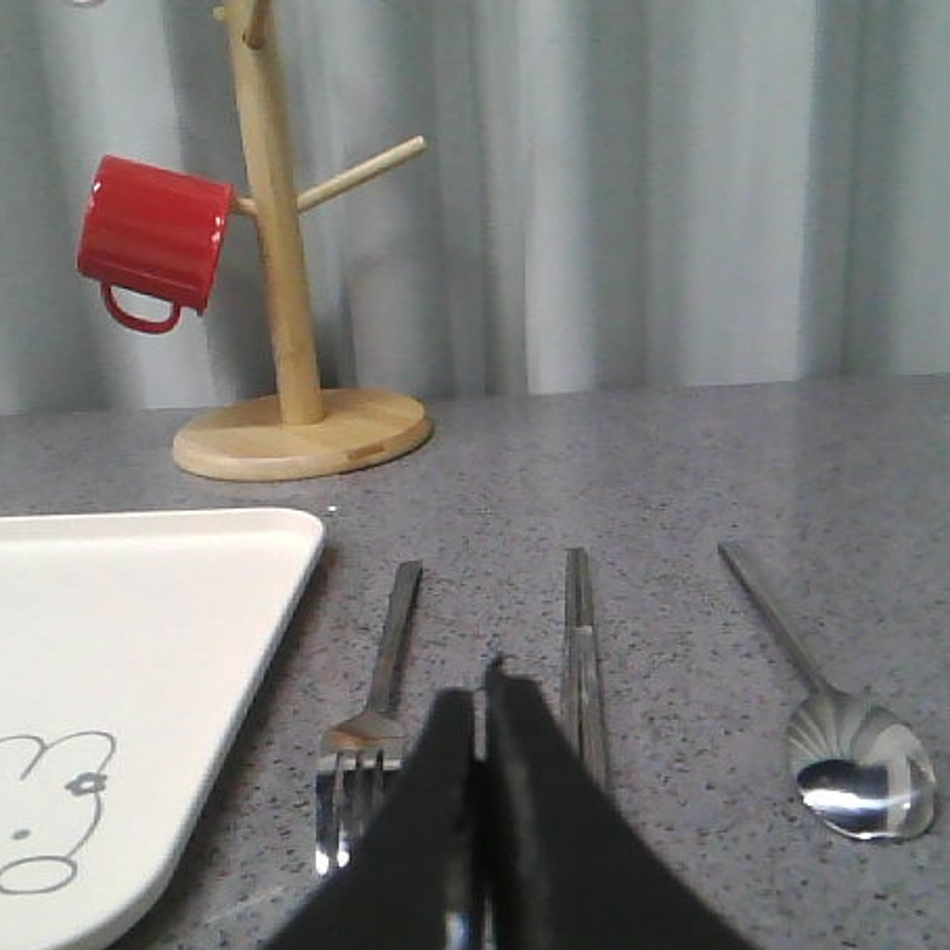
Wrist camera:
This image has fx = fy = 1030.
How far are the gripper fingertips from the spoon at <831, 714>?
Options: 450 millimetres | 219 millimetres
219 millimetres
how far forward along the gripper's axis is the fork at <375, 702> relative to the finger tips
Options: 793 millimetres | 186 millimetres | 384 millimetres
186 millimetres
to reach the fork at <375, 702> do the jaws go right?
Options: Yes | No
No
